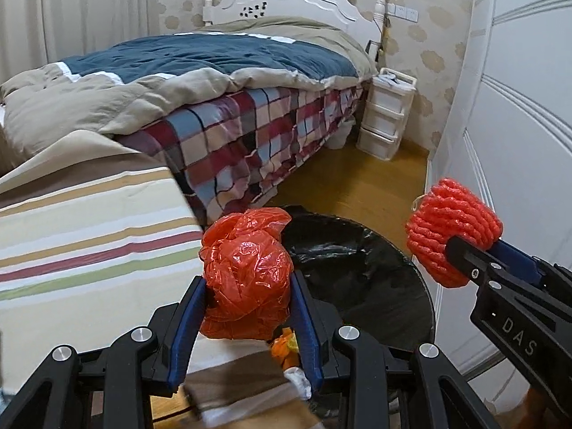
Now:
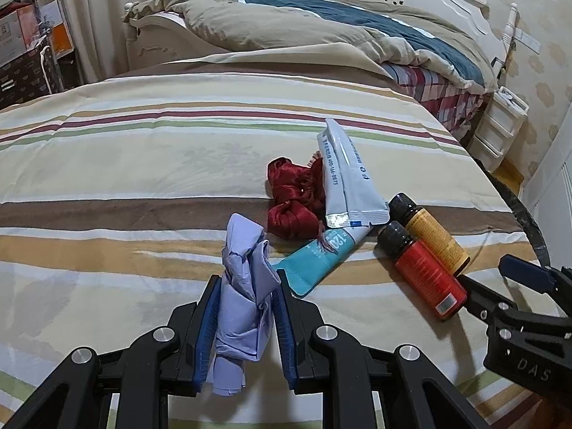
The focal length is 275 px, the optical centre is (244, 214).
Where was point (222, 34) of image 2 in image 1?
[12, 141]
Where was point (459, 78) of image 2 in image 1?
[311, 81]
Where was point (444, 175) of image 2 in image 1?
[118, 326]
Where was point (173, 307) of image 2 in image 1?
out of view
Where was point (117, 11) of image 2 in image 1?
out of view
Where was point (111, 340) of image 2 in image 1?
out of view
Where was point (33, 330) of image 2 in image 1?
out of view
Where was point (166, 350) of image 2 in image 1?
on the gripper
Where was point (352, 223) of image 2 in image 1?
out of view
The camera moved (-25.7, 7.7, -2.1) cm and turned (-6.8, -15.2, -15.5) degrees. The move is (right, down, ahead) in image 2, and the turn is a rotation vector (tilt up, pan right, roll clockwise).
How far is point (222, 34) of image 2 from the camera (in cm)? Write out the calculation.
Match in image 1: (12, 141)
Lens distortion: too large to triangulate
Estimated depth ≈ 51.3 cm
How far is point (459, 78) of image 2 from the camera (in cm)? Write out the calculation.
Match in image 1: (311, 81)
Lens distortion: too large to triangulate
Estimated depth ≈ 68.1 cm
